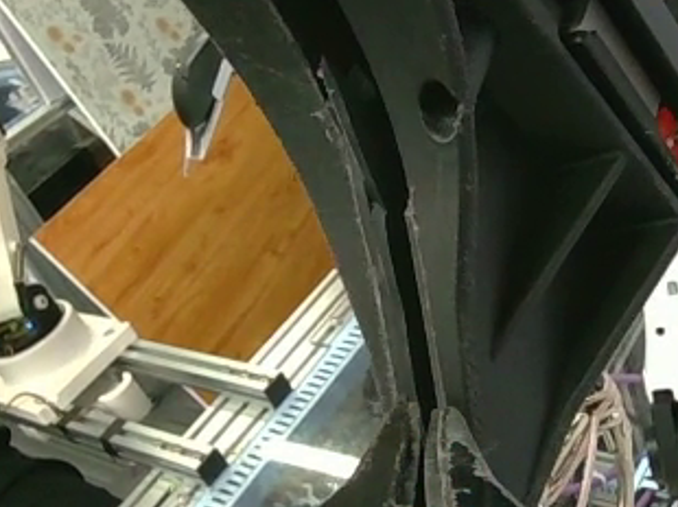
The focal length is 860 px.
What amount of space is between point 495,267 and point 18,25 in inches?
86.11

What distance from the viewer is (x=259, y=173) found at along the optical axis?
235.6cm

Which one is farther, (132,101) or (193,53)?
(132,101)

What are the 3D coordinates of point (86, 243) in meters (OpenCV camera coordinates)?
(-0.566, -0.019, 2.009)

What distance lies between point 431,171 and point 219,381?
793 millimetres

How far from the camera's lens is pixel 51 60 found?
218.8 centimetres

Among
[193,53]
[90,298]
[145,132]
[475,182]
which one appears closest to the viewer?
[475,182]

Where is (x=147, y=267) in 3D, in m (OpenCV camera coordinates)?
(-0.451, 0.037, 2.100)

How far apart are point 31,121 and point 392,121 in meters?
2.41

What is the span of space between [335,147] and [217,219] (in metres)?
2.11

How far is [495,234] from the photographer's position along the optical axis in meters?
0.16

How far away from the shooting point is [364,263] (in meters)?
0.16

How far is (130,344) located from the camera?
1.03 meters

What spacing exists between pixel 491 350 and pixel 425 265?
20 millimetres

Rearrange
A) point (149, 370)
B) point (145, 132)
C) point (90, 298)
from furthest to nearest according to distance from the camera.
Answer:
point (145, 132)
point (90, 298)
point (149, 370)

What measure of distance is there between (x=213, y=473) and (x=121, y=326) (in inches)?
11.32

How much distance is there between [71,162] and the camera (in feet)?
9.52

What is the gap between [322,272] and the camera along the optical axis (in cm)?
249.0

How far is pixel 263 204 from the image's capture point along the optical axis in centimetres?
235.9

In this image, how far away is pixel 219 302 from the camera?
2.23 m

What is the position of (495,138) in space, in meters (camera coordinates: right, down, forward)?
(0.030, -0.022, 0.163)

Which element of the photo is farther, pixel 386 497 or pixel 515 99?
pixel 515 99

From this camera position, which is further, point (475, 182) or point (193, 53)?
point (193, 53)
